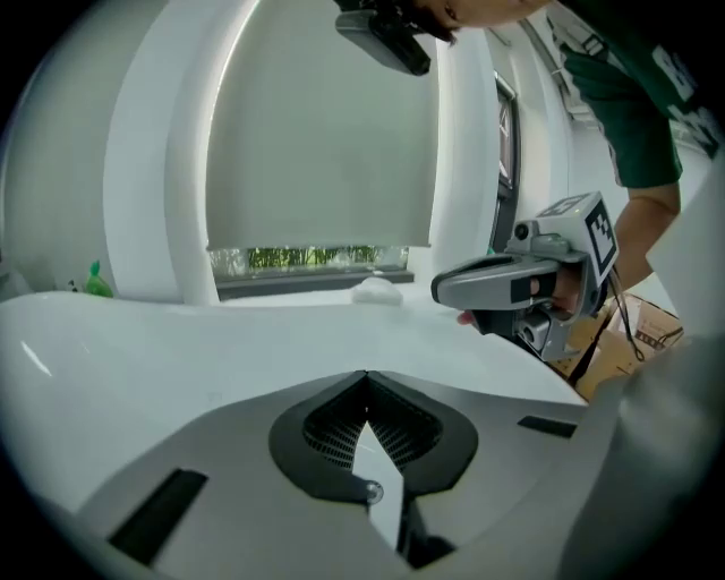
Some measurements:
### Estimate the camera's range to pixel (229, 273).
Estimated at 57.6 centimeters.

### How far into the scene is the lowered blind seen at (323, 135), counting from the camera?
The camera is 39.0 centimeters from the lowered blind seen at (323, 135).

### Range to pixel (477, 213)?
Roughly 46.9 centimeters.

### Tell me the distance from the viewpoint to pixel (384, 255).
87.8 centimeters.

